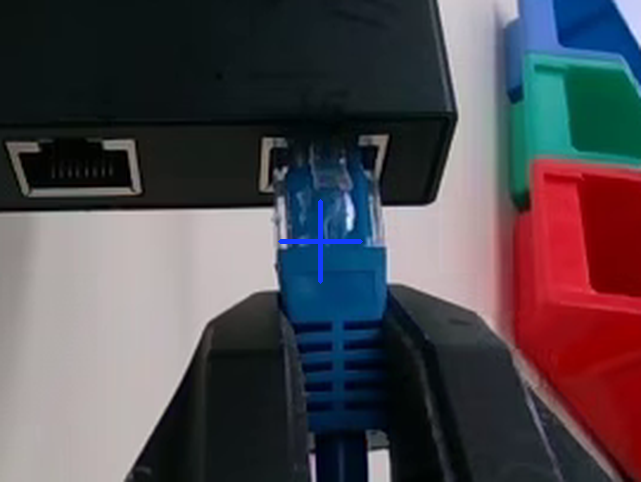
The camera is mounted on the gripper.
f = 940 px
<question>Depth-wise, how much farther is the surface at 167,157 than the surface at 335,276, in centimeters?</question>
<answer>2.2 cm.</answer>
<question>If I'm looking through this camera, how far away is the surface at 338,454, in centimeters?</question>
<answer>9.1 cm.</answer>
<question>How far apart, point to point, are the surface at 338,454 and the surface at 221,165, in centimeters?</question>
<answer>4.5 cm.</answer>
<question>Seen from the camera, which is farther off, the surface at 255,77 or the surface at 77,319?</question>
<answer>The surface at 77,319.</answer>
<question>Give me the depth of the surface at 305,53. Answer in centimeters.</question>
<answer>12.1 cm.</answer>
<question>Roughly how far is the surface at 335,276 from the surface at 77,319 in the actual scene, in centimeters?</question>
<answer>16.1 cm.</answer>
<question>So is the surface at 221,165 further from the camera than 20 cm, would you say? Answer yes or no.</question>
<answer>No.</answer>
